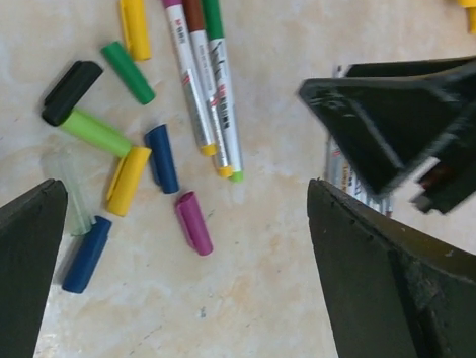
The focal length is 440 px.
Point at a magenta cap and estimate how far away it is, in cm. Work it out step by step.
Location: (188, 211)
Opposite edges: (182, 195), (205, 255)
Span in the image = sqrt((205 - 182)^2 + (255 - 195)^2) = 64 px
Actual span: about 4.2 cm
Distance from the camera = focal length * actual span / span in the image = 440 * 4.2 / 64 = 28.9 cm
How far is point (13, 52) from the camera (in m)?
0.222
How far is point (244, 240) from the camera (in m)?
0.317
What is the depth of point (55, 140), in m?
0.233
